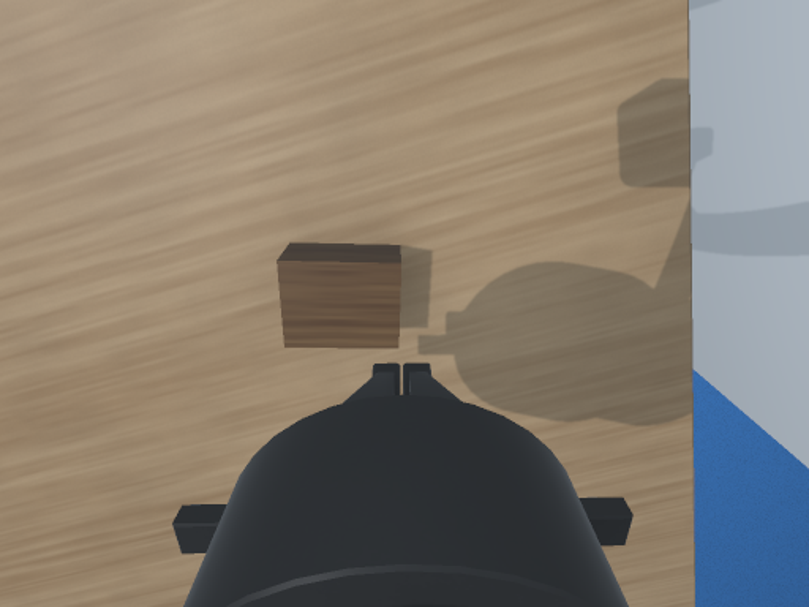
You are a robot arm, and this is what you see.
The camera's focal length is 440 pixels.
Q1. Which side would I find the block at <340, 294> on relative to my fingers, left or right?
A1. left

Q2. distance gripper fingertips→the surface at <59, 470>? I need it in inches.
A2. 8.2in

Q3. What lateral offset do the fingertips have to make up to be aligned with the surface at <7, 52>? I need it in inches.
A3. 5.5in to the left

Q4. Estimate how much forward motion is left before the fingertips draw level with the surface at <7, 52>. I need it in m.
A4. 0.052m

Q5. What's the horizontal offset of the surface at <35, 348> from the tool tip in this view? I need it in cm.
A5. 16.9cm to the left

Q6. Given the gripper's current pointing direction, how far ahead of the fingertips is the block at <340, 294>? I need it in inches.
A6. 1.2in

